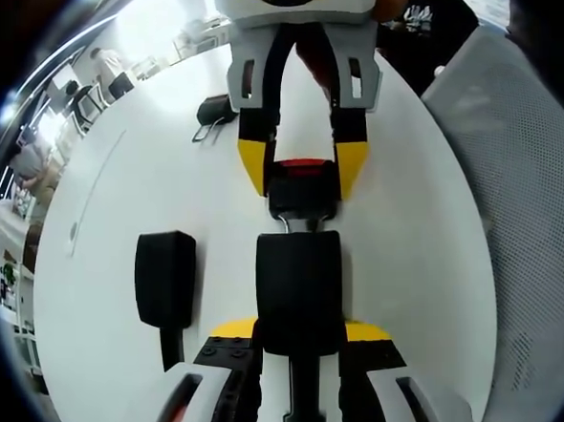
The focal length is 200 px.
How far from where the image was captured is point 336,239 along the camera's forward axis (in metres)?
0.111

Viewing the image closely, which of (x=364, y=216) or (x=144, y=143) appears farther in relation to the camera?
(x=144, y=143)

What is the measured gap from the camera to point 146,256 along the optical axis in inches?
5.01

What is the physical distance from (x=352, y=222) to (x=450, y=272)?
9.3cm

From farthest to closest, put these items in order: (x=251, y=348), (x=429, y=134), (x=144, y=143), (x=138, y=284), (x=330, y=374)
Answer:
1. (x=144, y=143)
2. (x=429, y=134)
3. (x=138, y=284)
4. (x=330, y=374)
5. (x=251, y=348)

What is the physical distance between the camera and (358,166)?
0.129 m

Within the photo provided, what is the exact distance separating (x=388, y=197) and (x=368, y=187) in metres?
0.019

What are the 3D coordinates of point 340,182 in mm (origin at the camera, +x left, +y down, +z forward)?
(-42, -21, 140)

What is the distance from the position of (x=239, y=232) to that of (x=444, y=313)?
0.173 meters

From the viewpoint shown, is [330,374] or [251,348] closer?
[251,348]

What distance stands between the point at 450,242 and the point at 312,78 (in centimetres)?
27.6

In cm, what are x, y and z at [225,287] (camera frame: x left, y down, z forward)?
(4.3, 5.6, 13.9)

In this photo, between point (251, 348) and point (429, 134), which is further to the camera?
point (429, 134)

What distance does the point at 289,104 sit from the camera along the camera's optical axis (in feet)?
0.741

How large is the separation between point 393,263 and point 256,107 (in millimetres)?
145

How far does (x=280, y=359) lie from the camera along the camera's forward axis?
0.109 meters

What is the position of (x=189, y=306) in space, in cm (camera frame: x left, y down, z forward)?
(7.2, 7.2, 13.2)

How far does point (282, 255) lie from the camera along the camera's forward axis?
111 mm

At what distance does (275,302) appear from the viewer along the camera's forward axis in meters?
0.099

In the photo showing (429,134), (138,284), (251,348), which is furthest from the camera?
(429,134)

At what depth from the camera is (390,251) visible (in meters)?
0.130

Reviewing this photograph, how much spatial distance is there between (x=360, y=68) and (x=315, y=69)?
1.68 inches

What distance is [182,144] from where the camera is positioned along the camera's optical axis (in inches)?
8.98
